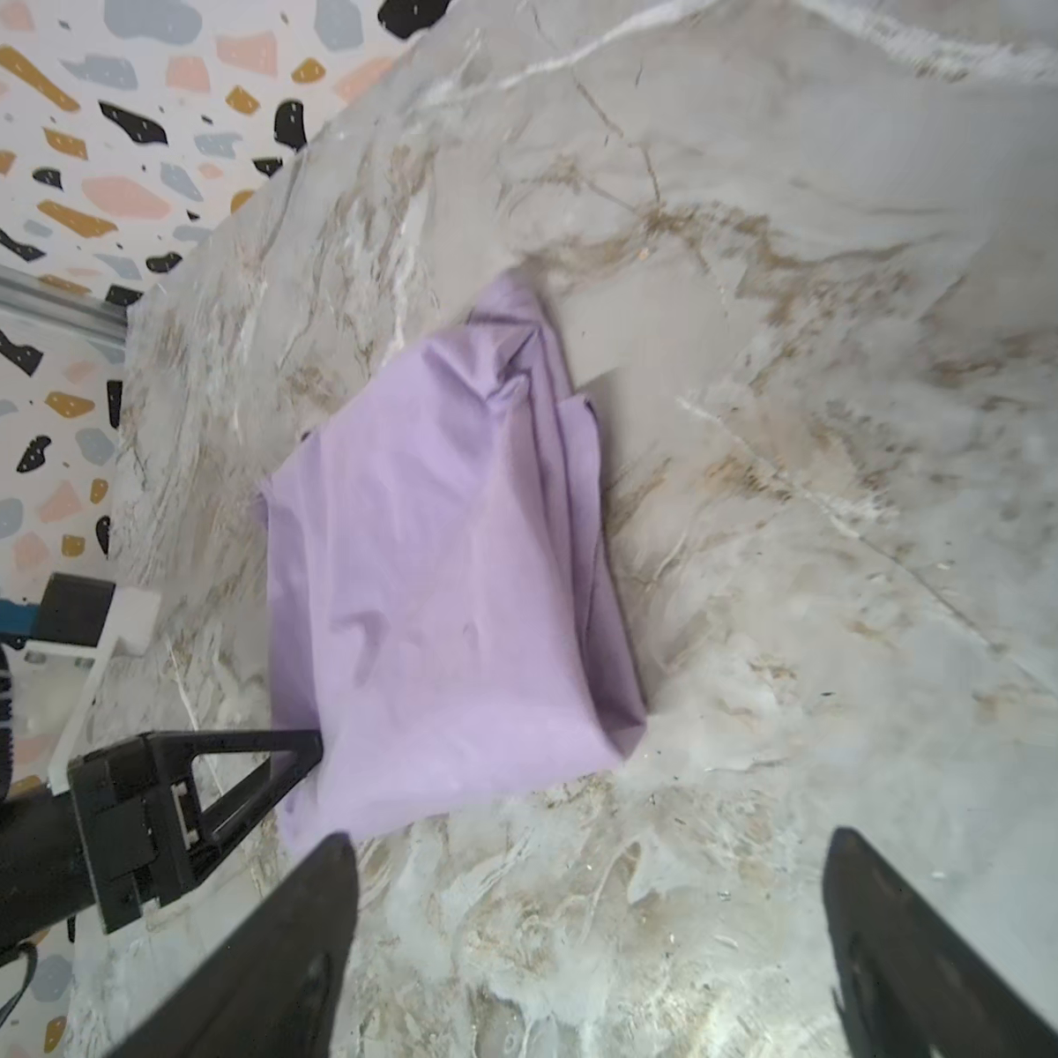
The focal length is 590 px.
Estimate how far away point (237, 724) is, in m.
0.413
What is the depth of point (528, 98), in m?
0.316
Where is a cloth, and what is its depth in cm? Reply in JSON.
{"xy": [448, 637], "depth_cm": 25.1}
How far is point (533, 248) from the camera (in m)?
0.301
